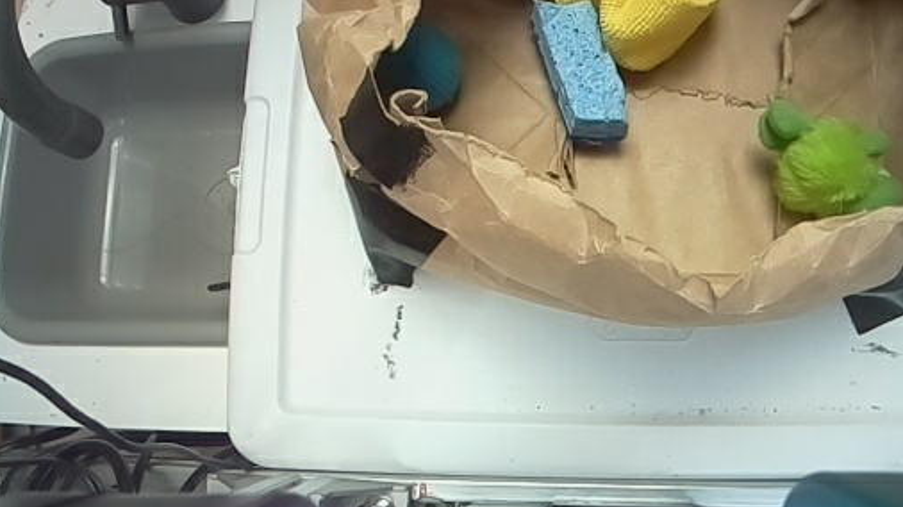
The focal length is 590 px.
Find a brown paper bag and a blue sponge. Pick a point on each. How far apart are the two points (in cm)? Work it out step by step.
Brown paper bag: pixel (439, 191), depth ≈ 17.9 cm
Blue sponge: pixel (589, 90), depth ≈ 26.2 cm
Difference across the image ≈ 8.3 cm
Depth difference = 26.2 - 17.9 = 8.3 cm
Total distance = sqrt(difference across the image^2 + depth difference^2) = sqrt(8.3^2 + 8.3^2) = 11.7 cm
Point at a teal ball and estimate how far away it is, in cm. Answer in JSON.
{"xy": [427, 63], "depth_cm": 26.6}
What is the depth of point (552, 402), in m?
0.287
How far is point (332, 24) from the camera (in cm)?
18.8
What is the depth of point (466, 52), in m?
0.298
